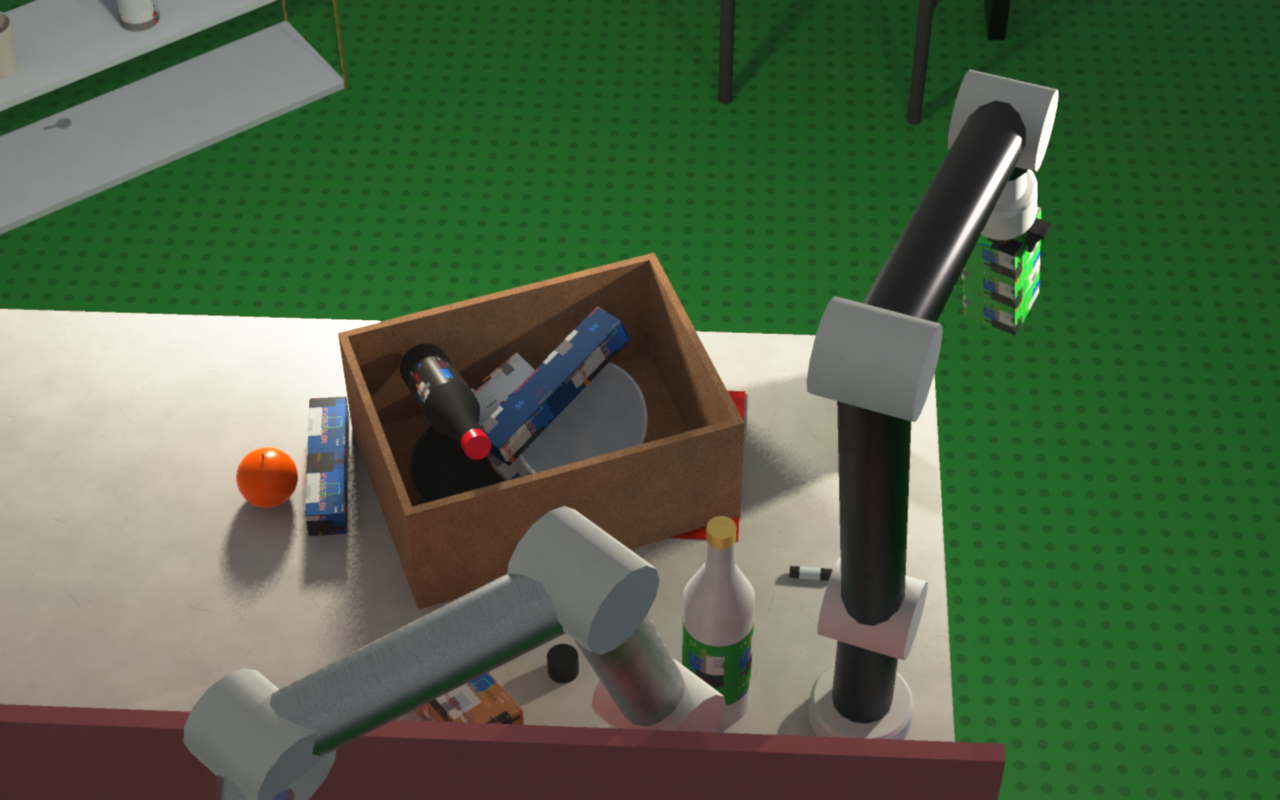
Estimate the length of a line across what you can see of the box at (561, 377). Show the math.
True span ≈ 21.8 cm
Edge pixels: (489, 452), (618, 319)
Apparent span = √((618 - 489)² + (452 - 319)²) = 185 px
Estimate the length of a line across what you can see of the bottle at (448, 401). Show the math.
True span ≈ 6.0 cm
Edge pixels: (426, 416), (469, 388)
Apparent span = √((469 - 426)² + (416 - 388)²) = 51 px
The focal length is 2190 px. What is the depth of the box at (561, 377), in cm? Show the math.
Distance from the camera = focal length × true span / apparent span = 2190 × 21.8 / 185 = 258.1 cm
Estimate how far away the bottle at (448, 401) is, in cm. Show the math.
Distance from the camera = focal length × true span / apparent span = 2190 × 6.0 / 51 = 257.6 cm
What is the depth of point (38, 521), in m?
2.63
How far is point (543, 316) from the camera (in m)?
2.69
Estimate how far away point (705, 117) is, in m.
4.38
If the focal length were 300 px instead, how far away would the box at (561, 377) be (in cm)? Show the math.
Distance from the camera = focal length × true span / apparent span = 300 × 21.8 / 185 = 35.4 cm
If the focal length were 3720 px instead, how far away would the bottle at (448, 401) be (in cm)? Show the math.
Distance from the camera = focal length × true span / apparent span = 3720 × 6.0 / 51 = 437.6 cm
